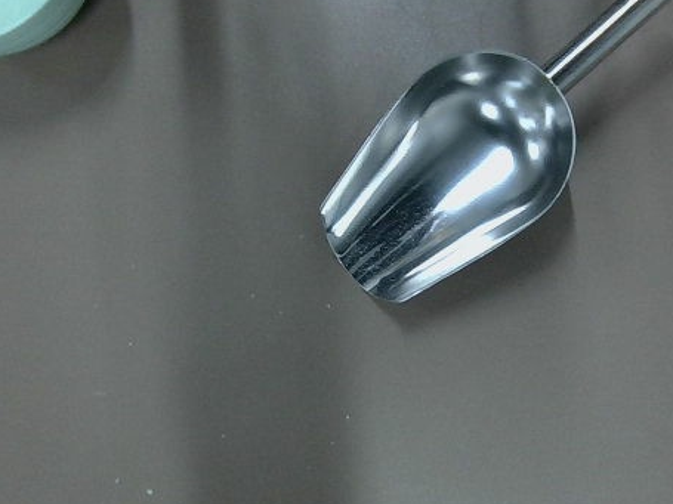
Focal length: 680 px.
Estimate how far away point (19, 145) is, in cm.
40.1
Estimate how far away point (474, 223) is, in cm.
35.5
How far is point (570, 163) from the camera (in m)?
0.339
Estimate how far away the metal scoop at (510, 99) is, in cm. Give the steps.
Actual size ≈ 8.1 cm
Opposite edges: (479, 52), (567, 183)
Apparent size = sqrt((567 - 479)^2 + (183 - 52)^2) = 158 px
Distance from the camera = focal length * actual size / apparent size = 680 * 8.1 / 158 = 34.9 cm
